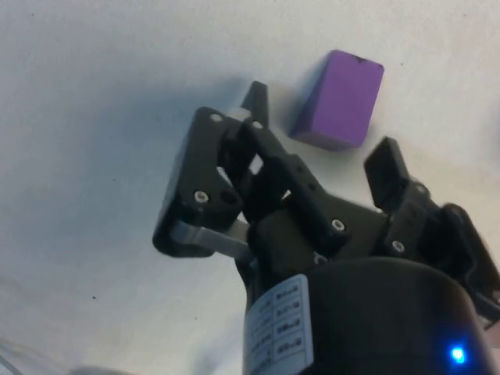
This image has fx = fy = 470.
the block located at (337, 100) end-to-end length: 0.05 metres
the block located at (337, 100) width (real): 0.03 metres
